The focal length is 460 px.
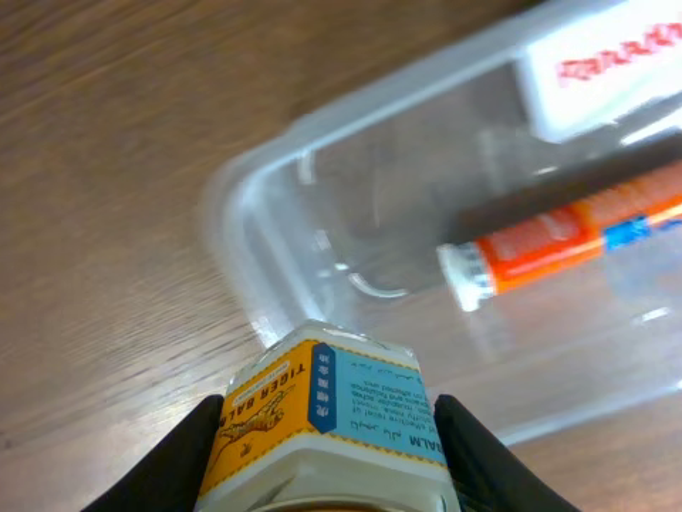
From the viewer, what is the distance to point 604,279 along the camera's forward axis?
0.254m

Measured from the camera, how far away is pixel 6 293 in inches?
9.63

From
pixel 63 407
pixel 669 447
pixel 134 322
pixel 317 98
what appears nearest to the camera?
pixel 317 98

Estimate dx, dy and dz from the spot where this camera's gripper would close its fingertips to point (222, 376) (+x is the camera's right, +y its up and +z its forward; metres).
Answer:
(-0.068, -0.037, 0.177)

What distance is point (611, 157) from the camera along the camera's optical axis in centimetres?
22.5

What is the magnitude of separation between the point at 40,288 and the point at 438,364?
227mm

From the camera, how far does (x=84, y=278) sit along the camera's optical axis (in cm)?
24.3

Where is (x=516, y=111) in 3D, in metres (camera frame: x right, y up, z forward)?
(0.081, 0.067, 0.214)

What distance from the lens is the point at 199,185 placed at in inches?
8.80

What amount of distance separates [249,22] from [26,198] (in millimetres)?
139

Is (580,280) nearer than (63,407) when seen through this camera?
Yes

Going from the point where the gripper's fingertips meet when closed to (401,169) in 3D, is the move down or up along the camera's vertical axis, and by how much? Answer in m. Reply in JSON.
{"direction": "up", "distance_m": 0.076}

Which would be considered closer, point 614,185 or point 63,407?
point 614,185

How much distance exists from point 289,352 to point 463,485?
37 mm

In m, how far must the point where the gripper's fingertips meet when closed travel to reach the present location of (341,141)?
0.150

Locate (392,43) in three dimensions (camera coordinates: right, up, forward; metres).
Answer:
(0.022, 0.092, 0.200)

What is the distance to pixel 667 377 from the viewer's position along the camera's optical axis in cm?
28.5

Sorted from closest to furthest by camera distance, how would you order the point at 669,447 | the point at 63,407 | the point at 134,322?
1. the point at 134,322
2. the point at 63,407
3. the point at 669,447

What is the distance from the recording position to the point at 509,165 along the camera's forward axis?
225mm

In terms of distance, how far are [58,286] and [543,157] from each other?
0.849 ft

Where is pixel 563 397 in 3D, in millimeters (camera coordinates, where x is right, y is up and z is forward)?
(139, -89, 289)

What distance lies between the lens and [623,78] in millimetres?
187

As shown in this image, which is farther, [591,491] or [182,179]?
[591,491]

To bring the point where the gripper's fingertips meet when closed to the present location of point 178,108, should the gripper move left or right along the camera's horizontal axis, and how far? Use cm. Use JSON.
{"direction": "left", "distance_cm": 7.2}

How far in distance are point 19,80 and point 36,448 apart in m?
0.228

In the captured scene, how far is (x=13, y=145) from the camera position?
0.695 ft
